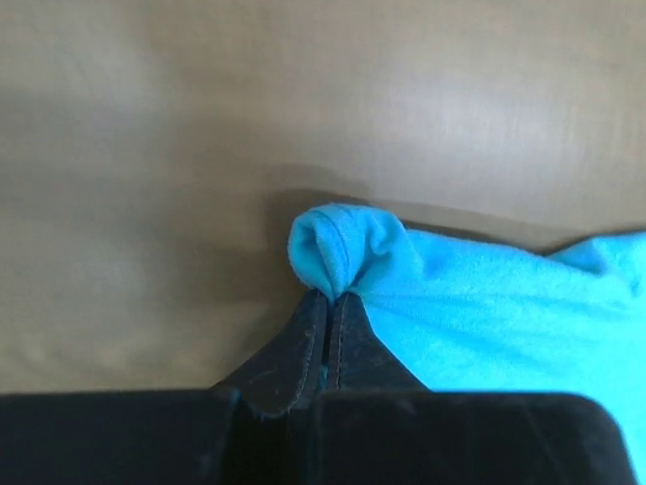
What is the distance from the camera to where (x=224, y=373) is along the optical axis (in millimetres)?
162

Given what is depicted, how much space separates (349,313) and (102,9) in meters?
0.10

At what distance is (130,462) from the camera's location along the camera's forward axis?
0.102 feet

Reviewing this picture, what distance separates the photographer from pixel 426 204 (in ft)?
0.51

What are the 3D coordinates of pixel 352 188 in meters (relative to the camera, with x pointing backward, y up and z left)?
(-0.149, 0.017, -0.009)

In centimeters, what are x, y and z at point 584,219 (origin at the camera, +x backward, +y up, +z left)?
(-17.2, 0.8, -9.7)

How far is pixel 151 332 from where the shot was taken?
152 mm

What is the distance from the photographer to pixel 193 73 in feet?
0.42

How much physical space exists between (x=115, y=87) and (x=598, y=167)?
156mm

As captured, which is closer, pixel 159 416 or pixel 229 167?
pixel 159 416

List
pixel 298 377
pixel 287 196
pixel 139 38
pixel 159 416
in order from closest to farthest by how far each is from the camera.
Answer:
pixel 159 416 → pixel 298 377 → pixel 139 38 → pixel 287 196

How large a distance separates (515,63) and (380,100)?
4.5cm

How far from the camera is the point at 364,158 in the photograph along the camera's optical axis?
147 millimetres

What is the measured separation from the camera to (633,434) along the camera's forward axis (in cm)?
20.4

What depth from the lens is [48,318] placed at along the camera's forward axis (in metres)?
0.14

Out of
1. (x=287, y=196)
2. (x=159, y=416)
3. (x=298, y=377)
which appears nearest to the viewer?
(x=159, y=416)

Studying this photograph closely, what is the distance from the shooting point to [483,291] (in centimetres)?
15.7

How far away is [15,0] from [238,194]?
68 millimetres

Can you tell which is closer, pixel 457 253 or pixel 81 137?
pixel 81 137

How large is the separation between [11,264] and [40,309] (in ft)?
0.05

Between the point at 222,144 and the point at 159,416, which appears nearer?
the point at 159,416

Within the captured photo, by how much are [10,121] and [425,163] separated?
0.372 feet

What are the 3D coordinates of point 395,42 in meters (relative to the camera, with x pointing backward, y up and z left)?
(-0.137, 0.057, -0.021)
